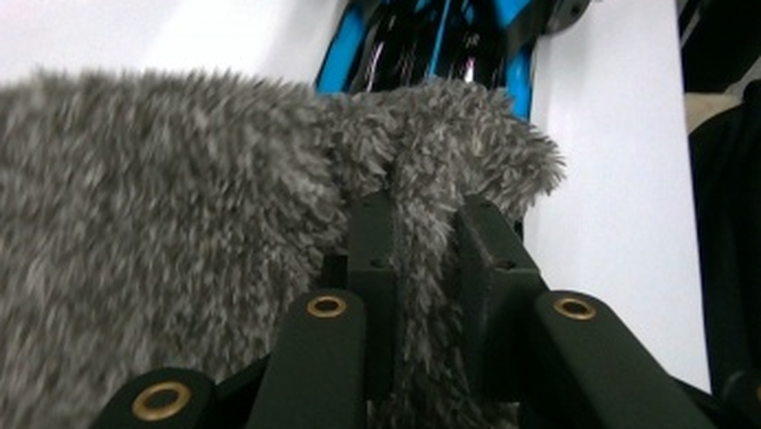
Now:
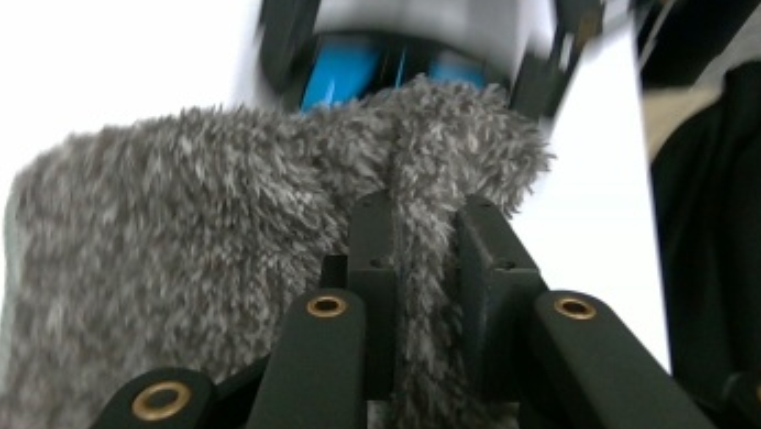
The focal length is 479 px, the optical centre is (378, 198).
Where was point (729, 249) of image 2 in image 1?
[747, 225]
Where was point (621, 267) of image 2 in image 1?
[653, 189]
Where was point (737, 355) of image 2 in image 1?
[751, 322]
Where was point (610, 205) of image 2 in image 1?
[645, 136]
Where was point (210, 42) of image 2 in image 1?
out of view
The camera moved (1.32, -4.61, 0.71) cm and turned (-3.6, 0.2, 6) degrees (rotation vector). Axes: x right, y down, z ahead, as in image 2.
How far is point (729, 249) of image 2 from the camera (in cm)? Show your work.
In image 1: (747, 225)
Lens distortion: small
With the camera's turn undone = (747, 225) rotated by (3.6, -0.2, -6) degrees = (744, 156)
Parallax in y = 156 - 249 = -93 px
Pixels from centre = 156 - 198 = -42 px
Depth = (focal length * move down - pixels from centre * move ahead) / parallax = (479 * (-4.61) - (-42) * 0.71) / (-93) = (-2208.19 - (-29.82)) / (-93) = -2178.37 / (-93) = 23.4 cm
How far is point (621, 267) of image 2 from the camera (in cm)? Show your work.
In image 1: (653, 189)
Lens distortion: small
With the camera's turn undone = (653, 189) rotated by (3.6, -0.2, -6) degrees = (648, 130)
Parallax in y = 130 - 267 = -137 px
Pixels from centre = 130 - 198 = -68 px
Depth = (focal length * move down - pixels from centre * move ahead) / parallax = (479 * (-4.61) - (-68) * 0.71) / (-137) = (-2208.19 - (-48.28)) / (-137) = -2159.91 / (-137) = 15.8 cm
